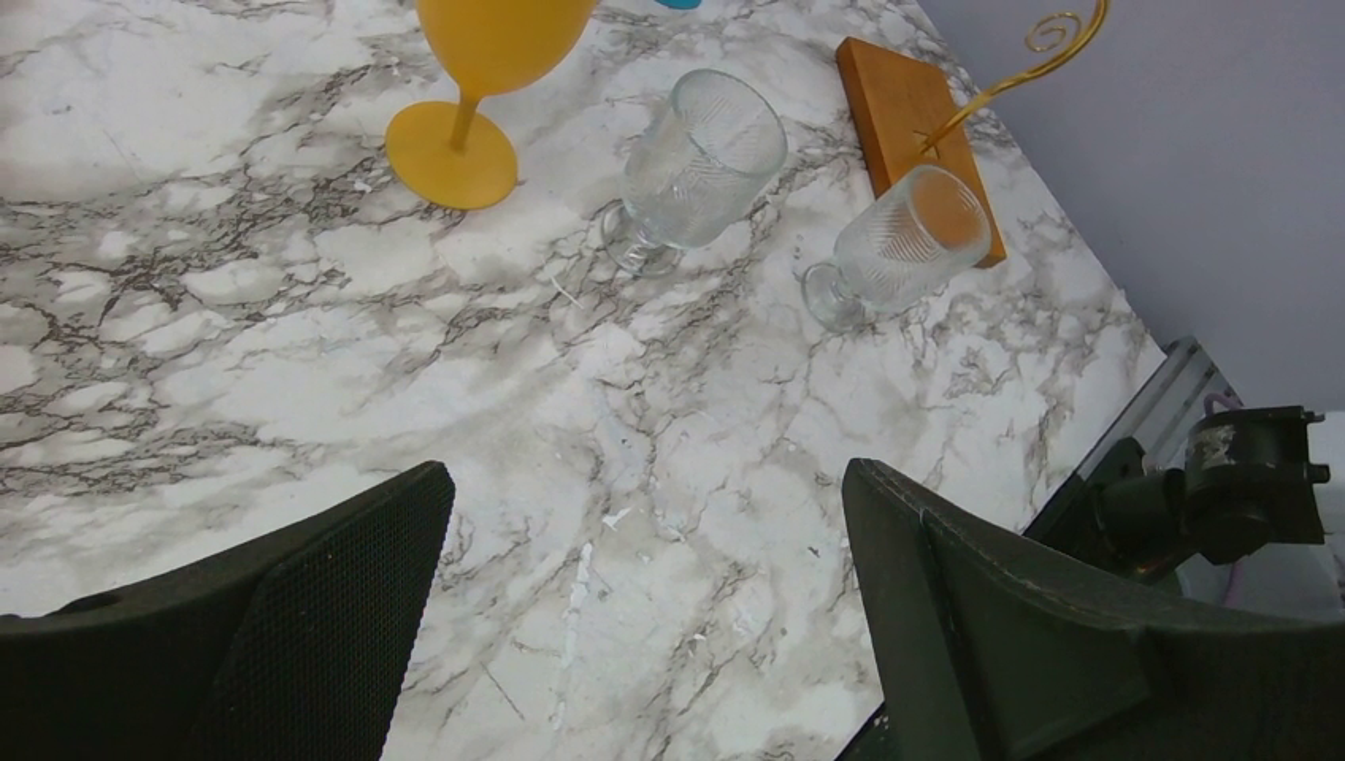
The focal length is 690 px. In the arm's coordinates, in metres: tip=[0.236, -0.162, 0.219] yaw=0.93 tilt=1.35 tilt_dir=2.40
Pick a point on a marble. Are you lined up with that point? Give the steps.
Marble: at (283, 333)
Going straight down, the gripper lands at: (468, 608)
Gap right in the picture ~ -0.102 m
Gap up in the picture ~ 0.117 m
Picture right, in the arm's axes = (cos(yaw), sin(yaw)) = (cos(0.93), sin(0.93)) = (0.598, 0.802)
Picture up, in the arm's axes = (-sin(yaw), cos(yaw)) = (-0.802, 0.598)
Move = gap right * picture right + gap up * picture up = -0.102 * (0.598, 0.802) + 0.117 * (-0.802, 0.598) = (-0.155, -0.012) m
Target = tip + move = (0.236, -0.162) + (-0.155, -0.012) = (0.081, -0.174) m
Distance to move = sqrt((-0.155)**2 + (-0.012)**2) = 0.155 m
Lined up (within 0.02 m)? 0.155 >= 0.02, so no
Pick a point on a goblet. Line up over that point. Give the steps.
Goblet: at (501, 40)
Going straight down, the gripper lands at: (468, 608)
Gap right in the picture ~ -0.037 m (measured in the arm's xy plane; from this camera angle, the point appears right of the landing spot)
Gap up in the picture ~ 0.209 m
Picture right, in the arm's axes = (cos(yaw), sin(yaw)) = (cos(0.93), sin(0.93)) = (0.598, 0.802)
Picture up, in the arm's axes = (-sin(yaw), cos(yaw)) = (-0.802, 0.598)
Move = gap right * picture right + gap up * picture up = -0.037 * (0.598, 0.802) + 0.209 * (-0.802, 0.598) = (-0.190, 0.095) m
Target = tip + move = (0.236, -0.162) + (-0.190, 0.095) = (0.046, -0.067) m
Distance to move = sqrt((-0.190)**2 + 0.095**2) = 0.212 m
Lined up already (within 0.02 m)? 0.212 >= 0.02, so no
